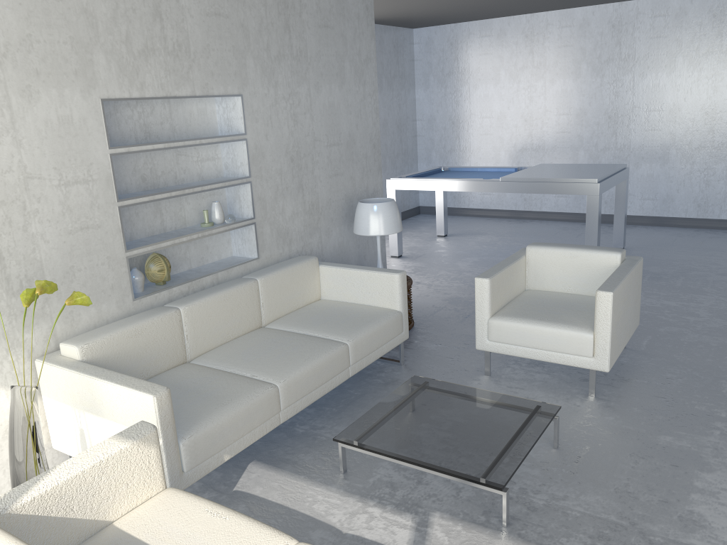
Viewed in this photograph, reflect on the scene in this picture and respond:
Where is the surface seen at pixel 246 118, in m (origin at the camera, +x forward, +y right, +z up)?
(3.71, -0.69, 0.91)

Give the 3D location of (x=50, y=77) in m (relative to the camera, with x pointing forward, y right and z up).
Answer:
(2.71, -1.35, 0.84)

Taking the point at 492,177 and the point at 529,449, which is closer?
the point at 529,449

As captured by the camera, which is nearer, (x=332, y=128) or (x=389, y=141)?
(x=332, y=128)

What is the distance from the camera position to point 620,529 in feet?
7.68

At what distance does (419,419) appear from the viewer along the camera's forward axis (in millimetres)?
2847

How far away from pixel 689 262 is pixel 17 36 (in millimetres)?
5502

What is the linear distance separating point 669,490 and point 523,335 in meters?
1.12

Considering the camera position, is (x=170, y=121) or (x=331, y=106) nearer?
(x=170, y=121)

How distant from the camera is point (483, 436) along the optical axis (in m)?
2.67

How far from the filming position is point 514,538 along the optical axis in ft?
7.63

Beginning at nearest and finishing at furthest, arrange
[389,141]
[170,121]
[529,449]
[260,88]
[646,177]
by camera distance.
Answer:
[529,449]
[170,121]
[260,88]
[646,177]
[389,141]

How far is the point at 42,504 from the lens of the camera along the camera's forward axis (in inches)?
69.6

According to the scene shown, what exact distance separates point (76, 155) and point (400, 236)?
4.09 metres

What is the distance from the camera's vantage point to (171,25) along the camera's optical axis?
3.21 m

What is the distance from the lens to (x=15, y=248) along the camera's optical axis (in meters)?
2.66

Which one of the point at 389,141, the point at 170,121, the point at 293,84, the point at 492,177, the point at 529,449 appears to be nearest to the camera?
the point at 529,449

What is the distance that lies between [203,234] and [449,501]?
1945 millimetres

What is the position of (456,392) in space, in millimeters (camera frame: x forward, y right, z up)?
(3080, 453, -589)

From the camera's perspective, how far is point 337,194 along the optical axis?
4547 millimetres

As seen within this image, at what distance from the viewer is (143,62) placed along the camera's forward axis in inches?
122

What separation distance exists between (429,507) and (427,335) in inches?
75.6

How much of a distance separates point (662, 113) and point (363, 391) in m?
5.38
